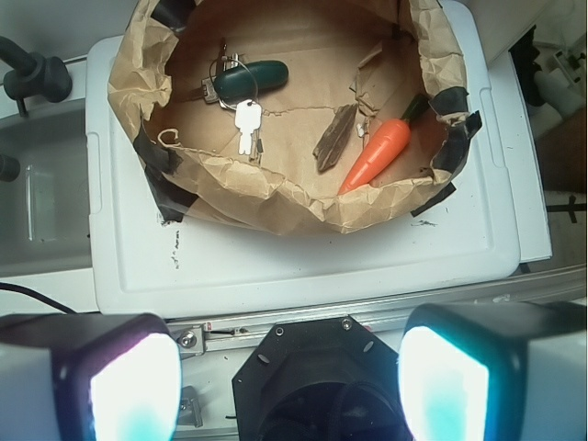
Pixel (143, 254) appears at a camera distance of 29.1 cm.
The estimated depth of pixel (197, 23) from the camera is 29.1 cm.
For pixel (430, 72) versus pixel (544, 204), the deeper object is pixel (544, 204).
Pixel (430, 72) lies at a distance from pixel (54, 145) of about 35.8 cm.
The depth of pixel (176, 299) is 28.8 cm.
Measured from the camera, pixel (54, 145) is 30.4 cm away.
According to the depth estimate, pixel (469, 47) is 30.7 cm from the camera.
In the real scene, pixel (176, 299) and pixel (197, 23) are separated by 27.3 cm, point to point.
